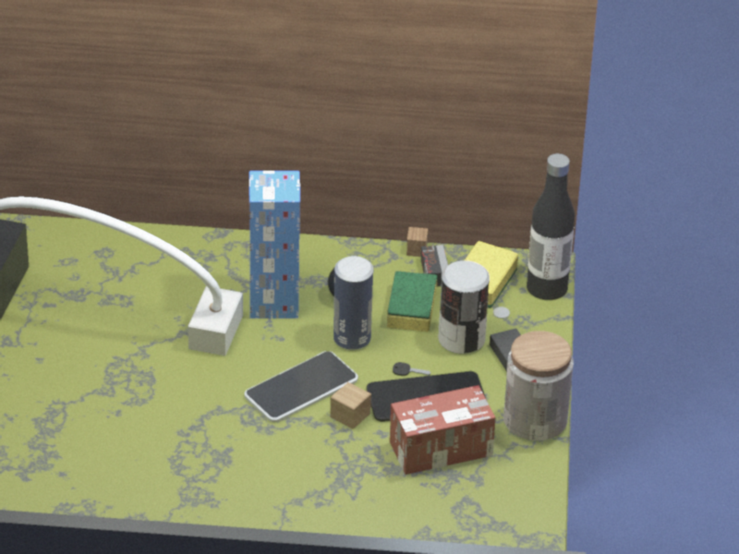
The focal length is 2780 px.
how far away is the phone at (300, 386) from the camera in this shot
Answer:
3.81 m
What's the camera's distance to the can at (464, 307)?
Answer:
3.82 m
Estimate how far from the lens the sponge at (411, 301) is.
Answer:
3.92 m
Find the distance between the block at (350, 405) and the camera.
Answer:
3.74 m
